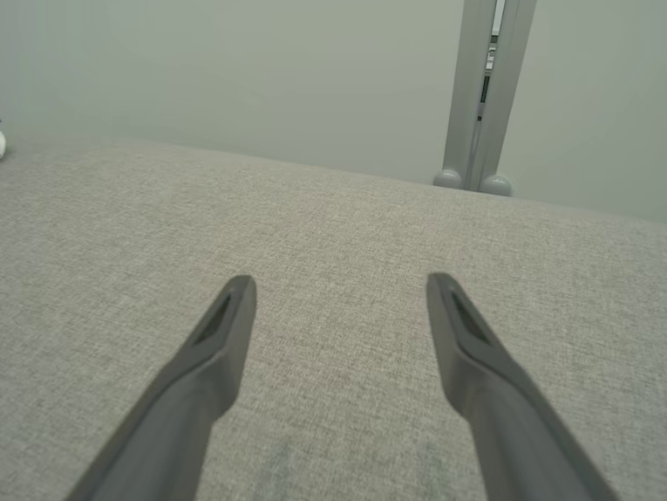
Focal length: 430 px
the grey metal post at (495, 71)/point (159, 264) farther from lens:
grey metal post at (495, 71)
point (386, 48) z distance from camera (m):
0.538
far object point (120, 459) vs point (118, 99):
point (118, 99)
